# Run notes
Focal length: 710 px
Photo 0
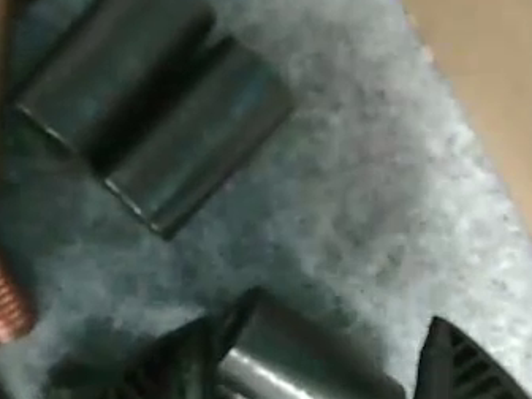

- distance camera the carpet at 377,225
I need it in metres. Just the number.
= 0.140
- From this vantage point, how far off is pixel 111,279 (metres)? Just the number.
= 0.130
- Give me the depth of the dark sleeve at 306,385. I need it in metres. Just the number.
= 0.118
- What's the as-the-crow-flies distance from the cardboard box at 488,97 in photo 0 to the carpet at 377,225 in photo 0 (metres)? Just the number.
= 0.032
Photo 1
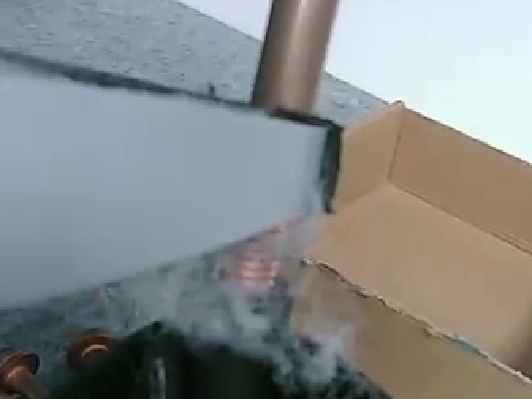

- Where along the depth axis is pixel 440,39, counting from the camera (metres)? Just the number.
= 0.482
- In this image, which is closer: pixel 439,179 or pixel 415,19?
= pixel 439,179
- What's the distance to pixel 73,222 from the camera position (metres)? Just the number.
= 0.070
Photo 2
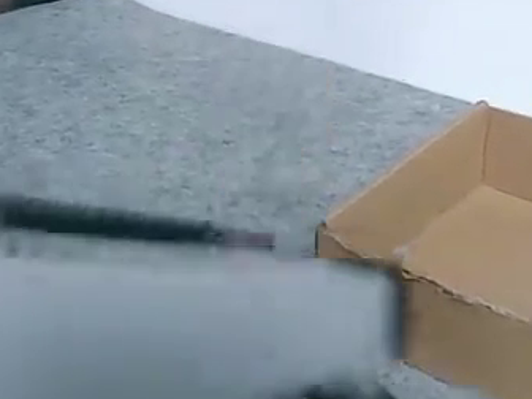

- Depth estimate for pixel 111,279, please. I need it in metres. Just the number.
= 0.075
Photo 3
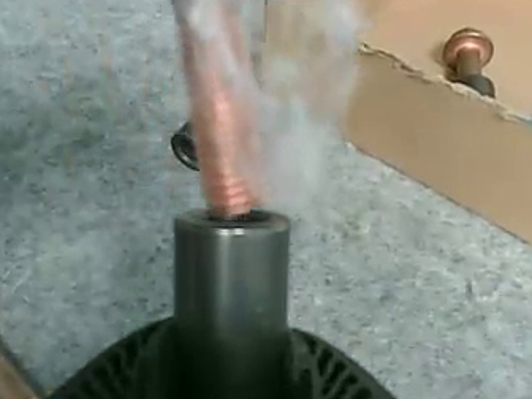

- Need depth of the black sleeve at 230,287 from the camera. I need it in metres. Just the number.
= 0.109
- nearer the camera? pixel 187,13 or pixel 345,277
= pixel 187,13
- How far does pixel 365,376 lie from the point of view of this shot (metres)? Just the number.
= 0.110
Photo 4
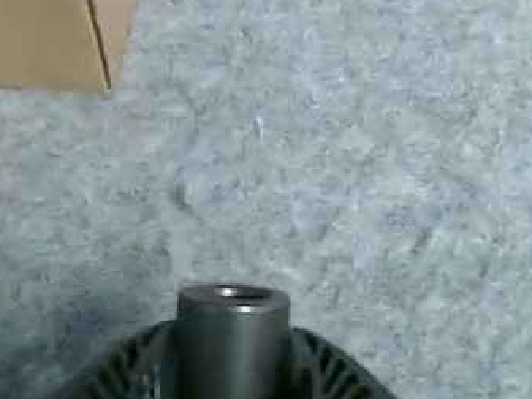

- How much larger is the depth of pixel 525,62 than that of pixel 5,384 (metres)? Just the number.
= 0.067
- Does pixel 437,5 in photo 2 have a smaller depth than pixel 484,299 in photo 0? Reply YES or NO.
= NO
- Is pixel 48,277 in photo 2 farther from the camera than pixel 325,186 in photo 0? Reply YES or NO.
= NO
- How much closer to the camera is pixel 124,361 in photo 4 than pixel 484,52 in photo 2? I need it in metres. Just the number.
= 0.379
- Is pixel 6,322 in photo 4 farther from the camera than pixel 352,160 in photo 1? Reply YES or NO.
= NO
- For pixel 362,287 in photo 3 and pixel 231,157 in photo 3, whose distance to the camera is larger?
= pixel 362,287 in photo 3
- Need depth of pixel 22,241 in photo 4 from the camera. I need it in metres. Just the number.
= 0.208
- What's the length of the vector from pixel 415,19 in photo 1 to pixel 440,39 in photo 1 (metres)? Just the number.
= 0.022
